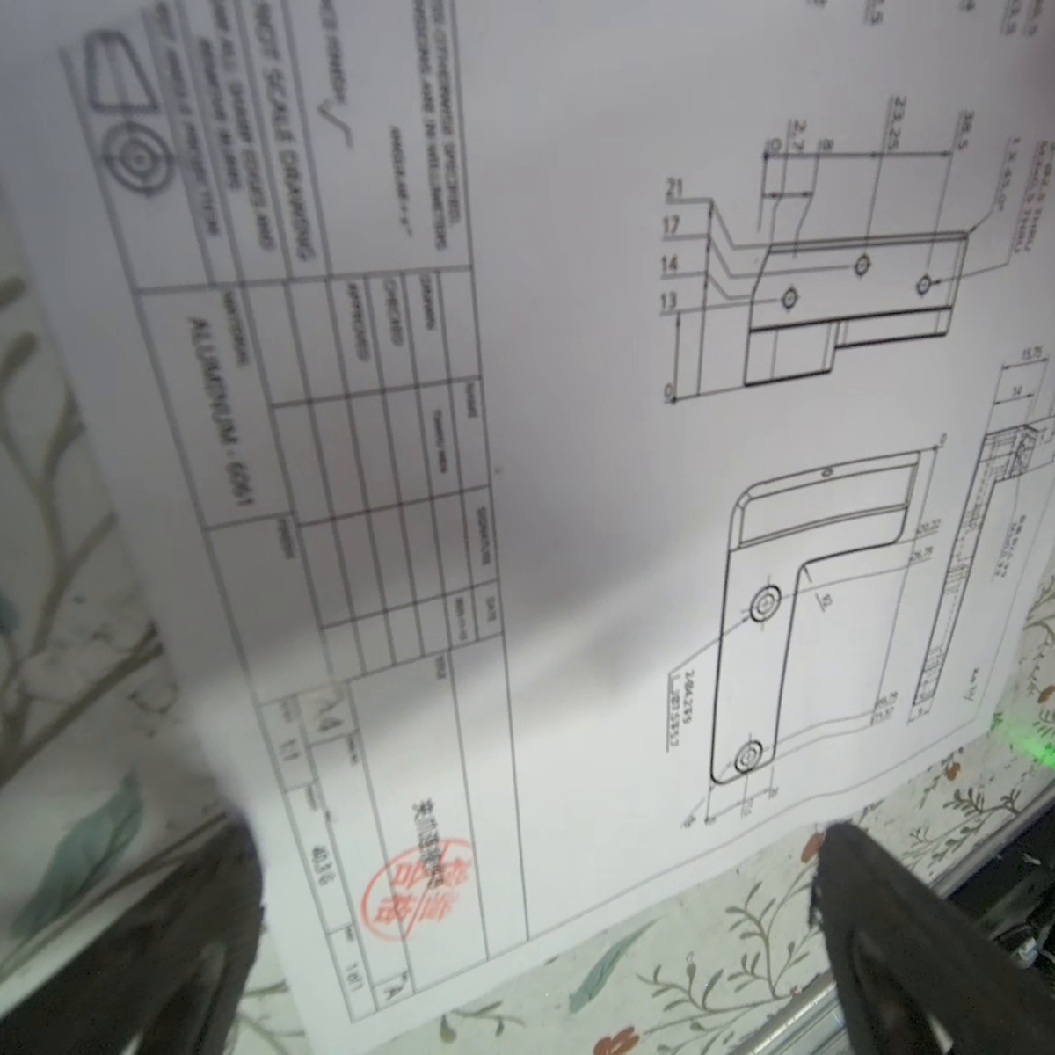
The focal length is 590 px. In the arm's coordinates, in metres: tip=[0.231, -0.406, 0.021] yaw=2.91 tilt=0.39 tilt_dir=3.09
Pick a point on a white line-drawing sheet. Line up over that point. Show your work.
White line-drawing sheet: pixel (569, 628)
Going straight down, the gripper lands at: (498, 767)
Offset right in the picture ~ 0.013 m
Offset up in the picture ~ 0.026 m
Picture right, in the arm's axes = (cos(yaw), sin(yaw)) = (cos(2.91), sin(2.91)) = (-0.973, 0.230)
Picture up, in the arm's axes = (-sin(yaw), cos(yaw)) = (-0.230, -0.973)
Move = offset right * picture right + offset up * picture up = 0.013 * (-0.973, 0.230) + 0.026 * (-0.230, -0.973) = (-0.019, -0.022) m
Target = tip + move = (0.231, -0.406) + (-0.019, -0.022) = (0.212, -0.428) m
Distance to move = sqrt((-0.019)**2 + (-0.022)**2) = 0.029 m
Lined up already (within 0.02 m)? 0.029 >= 0.02, so no
